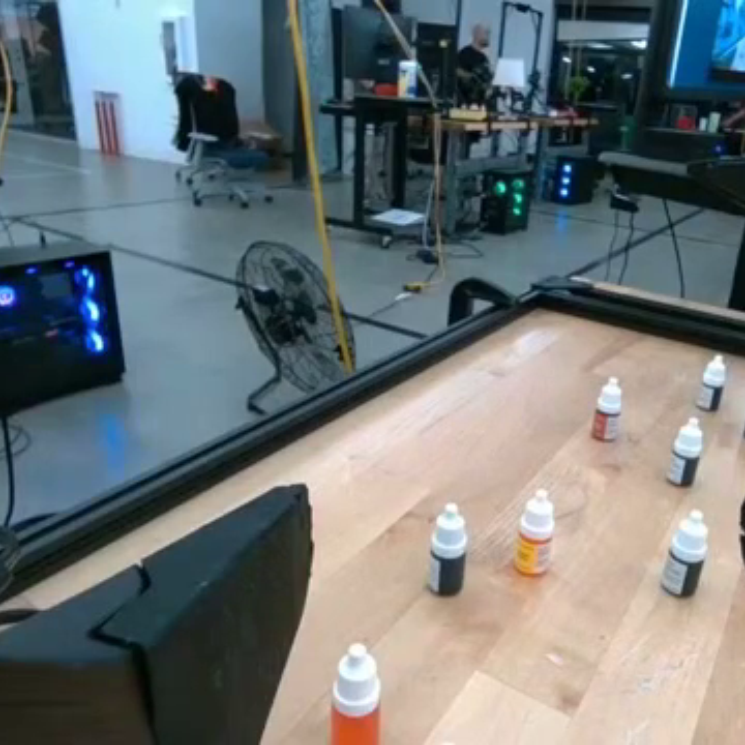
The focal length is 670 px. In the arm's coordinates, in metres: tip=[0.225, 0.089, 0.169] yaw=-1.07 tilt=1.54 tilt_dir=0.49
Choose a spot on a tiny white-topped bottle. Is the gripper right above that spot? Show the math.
Tiny white-topped bottle: pixel (688, 448)
Going straight down, the gripper lands: below the image
Gap right in the image ~ 0.159 m
Gap up in the image ~ 0.314 m
Image right, in the arm's axes = (cos(yaw), sin(yaw)) = (cos(-1.07), sin(-1.07)) = (0.480, -0.877)
Image up, in the arm's axes = (-sin(yaw), cos(yaw)) = (0.877, 0.480)
Move = gap right * image right + gap up * image up = 0.159 * (0.480, -0.877) + 0.314 * (0.877, 0.480) = (0.352, 0.011) m
New position = tip + move = (0.225, 0.089) + (0.352, 0.011) = (0.577, 0.100) m
Length of the move = sqrt(0.352**2 + 0.011**2) = 0.352 m
Lined up (within 0.02 m)? 0.352 >= 0.02, so no
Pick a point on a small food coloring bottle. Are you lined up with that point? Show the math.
Small food coloring bottle: pixel (534, 524)
Going straight down, the gripper lands: below the image
Gap right in the image ~ 0.043 m
Gap up in the image ~ 0.211 m
Image right, in the arm's axes = (cos(yaw), sin(yaw)) = (cos(-1.07), sin(-1.07)) = (0.480, -0.877)
Image up, in the arm's axes = (-sin(yaw), cos(yaw)) = (0.877, 0.480)
Move = gap right * image right + gap up * image up = 0.043 * (0.480, -0.877) + 0.211 * (0.877, 0.480) = (0.206, 0.064) m
New position = tip + move = (0.225, 0.089) + (0.206, 0.064) = (0.431, 0.153) m
Length of the move = sqrt(0.206**2 + 0.064**2) = 0.216 m
Lined up (within 0.02 m)? 0.216 >= 0.02, so no
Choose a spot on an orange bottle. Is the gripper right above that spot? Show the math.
Orange bottle: pixel (356, 692)
Going straight down, the gripper lands: below the image
Gap right in the image ~ -0.035 m
Gap up in the image ~ 0.096 m
Image right, in the arm's axes = (cos(yaw), sin(yaw)) = (cos(-1.07), sin(-1.07)) = (0.480, -0.877)
Image up, in the arm's axes = (-sin(yaw), cos(yaw)) = (0.877, 0.480)
Move = gap right * image right + gap up * image up = -0.035 * (0.480, -0.877) + 0.096 * (0.877, 0.480) = (0.067, 0.077) m
New position = tip + move = (0.225, 0.089) + (0.067, 0.077) = (0.292, 0.166) m
Length of the move = sqrt(0.067**2 + 0.077**2) = 0.102 m
Lined up (within 0.02 m)? 0.102 >= 0.02, so no
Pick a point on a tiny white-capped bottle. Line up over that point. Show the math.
Tiny white-capped bottle: pixel (688, 551)
Going straight down, the gripper lands: below the image
Gap right in the image ~ 0.125 m
Gap up in the image ~ 0.201 m
Image right, in the arm's axes = (cos(yaw), sin(yaw)) = (cos(-1.07), sin(-1.07)) = (0.480, -0.877)
Image up, in the arm's axes = (-sin(yaw), cos(yaw)) = (0.877, 0.480)
Move = gap right * image right + gap up * image up = 0.125 * (0.480, -0.877) + 0.201 * (0.877, 0.480) = (0.236, -0.013) m
New position = tip + move = (0.225, 0.089) + (0.236, -0.013) = (0.461, 0.076) m
Length of the move = sqrt(0.236**2 + (-0.013)**2) = 0.236 m
Lined up to begin with (within 0.02 m)? 0.236 >= 0.02, so no
